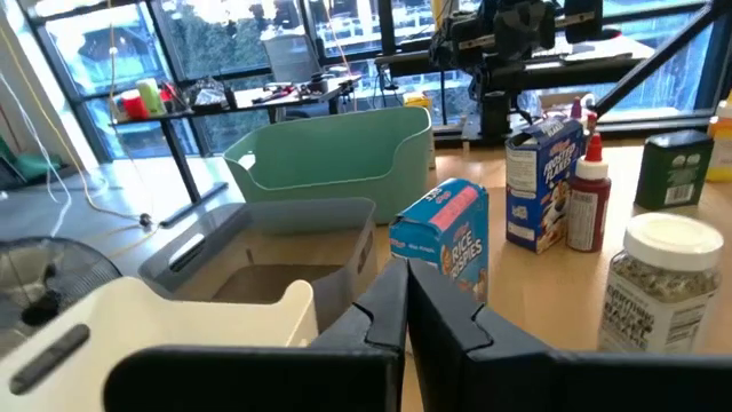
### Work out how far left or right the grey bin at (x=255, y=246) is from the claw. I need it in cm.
The sideways correction needed to align the end effector with the grey bin at (x=255, y=246) is 15.1 centimeters to the left.

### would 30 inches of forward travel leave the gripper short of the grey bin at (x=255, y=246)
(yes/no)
no

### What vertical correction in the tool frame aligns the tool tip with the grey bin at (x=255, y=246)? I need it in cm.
The up/down move of the end effector in its own frame that lines it up with the grey bin at (x=255, y=246) is 14.3 centimeters down.

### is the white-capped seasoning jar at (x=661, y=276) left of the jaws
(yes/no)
no

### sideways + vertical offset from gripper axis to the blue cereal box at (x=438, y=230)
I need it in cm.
To center the blue cereal box at (x=438, y=230) on the tool axis, the gripper moves 3.2 centimeters to the right and 3.4 centimeters down.

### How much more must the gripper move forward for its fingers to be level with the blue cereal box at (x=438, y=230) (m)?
Along the tool axis, the blue cereal box at (x=438, y=230) sits beyond the tool tip by 0.112 meters.

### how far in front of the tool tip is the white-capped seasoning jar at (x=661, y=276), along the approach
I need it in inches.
The axial distance from the jaws to the white-capped seasoning jar at (x=661, y=276) is 3.5 inches.

